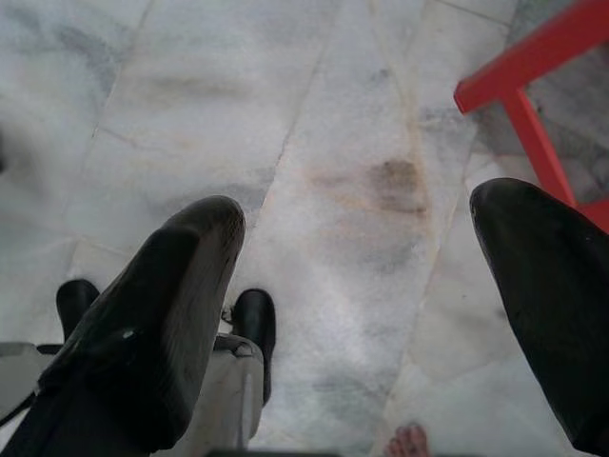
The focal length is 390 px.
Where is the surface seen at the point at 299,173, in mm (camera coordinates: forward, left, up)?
(683, 13, 87)

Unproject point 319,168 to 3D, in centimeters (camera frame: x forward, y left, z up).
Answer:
(68.5, -2.2, 9.6)

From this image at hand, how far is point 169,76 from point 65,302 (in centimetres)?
42.0

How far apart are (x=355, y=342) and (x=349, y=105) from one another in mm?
421

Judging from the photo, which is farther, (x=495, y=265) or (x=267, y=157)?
(x=267, y=157)

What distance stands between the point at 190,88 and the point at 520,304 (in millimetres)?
695

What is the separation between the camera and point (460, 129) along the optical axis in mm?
713

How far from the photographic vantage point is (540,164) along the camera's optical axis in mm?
609

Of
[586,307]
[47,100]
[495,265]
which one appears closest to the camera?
[586,307]

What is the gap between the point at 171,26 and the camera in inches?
26.76

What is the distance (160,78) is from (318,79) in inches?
11.03

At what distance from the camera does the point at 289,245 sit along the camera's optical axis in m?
0.672

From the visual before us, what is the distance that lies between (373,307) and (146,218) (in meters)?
0.426

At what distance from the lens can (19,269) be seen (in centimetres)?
64.8

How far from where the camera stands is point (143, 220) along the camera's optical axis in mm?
664

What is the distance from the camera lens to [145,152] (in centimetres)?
66.8

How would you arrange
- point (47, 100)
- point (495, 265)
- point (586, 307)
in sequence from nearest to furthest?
point (586, 307) < point (495, 265) < point (47, 100)

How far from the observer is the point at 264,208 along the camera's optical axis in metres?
0.675

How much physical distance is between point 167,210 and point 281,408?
0.392 meters

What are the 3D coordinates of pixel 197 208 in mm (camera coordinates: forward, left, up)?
(88, 25, 3)

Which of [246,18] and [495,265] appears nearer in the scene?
[495,265]

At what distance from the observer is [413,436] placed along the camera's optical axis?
65.7cm

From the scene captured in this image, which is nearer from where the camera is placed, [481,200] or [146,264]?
[146,264]
